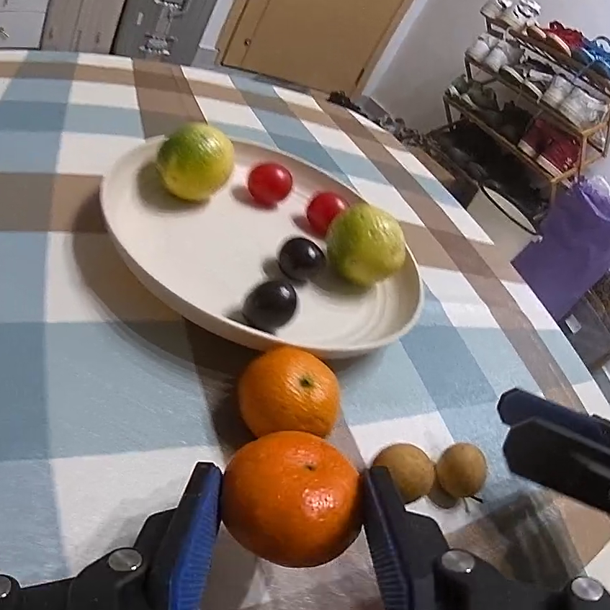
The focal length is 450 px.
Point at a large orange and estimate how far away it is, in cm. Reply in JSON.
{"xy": [289, 500], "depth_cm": 10.9}
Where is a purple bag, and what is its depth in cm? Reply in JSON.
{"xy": [585, 230], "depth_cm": 112.8}
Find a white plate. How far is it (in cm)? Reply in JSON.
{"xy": [197, 256], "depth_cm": 23.2}
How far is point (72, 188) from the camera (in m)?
0.23
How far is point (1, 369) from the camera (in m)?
0.15
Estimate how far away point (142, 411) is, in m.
0.17
